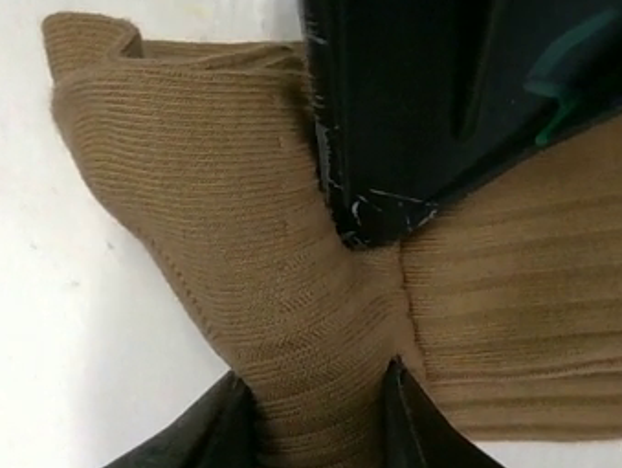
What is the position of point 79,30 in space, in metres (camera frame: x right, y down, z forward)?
(-0.043, -0.038, 0.140)

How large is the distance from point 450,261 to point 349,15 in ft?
0.222

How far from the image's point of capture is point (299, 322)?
131 millimetres

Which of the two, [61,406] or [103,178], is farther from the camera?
[61,406]

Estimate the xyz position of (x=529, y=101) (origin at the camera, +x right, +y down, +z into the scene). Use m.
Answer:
(0.034, -0.021, 0.113)

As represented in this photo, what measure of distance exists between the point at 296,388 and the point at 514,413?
53 mm

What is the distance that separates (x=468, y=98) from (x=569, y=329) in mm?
61

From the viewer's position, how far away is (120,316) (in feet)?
0.556

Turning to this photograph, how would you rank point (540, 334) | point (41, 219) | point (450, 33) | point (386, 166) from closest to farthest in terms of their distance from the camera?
1. point (450, 33)
2. point (386, 166)
3. point (540, 334)
4. point (41, 219)

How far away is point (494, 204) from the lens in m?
0.147

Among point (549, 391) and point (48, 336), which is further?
point (48, 336)

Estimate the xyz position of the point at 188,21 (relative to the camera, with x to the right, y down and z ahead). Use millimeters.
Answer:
(-25, -44, 154)

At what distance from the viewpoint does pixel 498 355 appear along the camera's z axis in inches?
5.87

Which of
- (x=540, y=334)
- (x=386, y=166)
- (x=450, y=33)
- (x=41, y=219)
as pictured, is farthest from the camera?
(x=41, y=219)

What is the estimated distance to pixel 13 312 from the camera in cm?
17.4

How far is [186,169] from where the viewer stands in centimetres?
12.6

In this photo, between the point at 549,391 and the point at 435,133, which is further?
the point at 549,391

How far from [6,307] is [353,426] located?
9.1 centimetres

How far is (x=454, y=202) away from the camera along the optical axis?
134mm

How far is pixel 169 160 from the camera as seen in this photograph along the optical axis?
12.6 centimetres

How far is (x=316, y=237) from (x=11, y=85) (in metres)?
0.079

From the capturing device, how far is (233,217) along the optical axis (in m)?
0.127
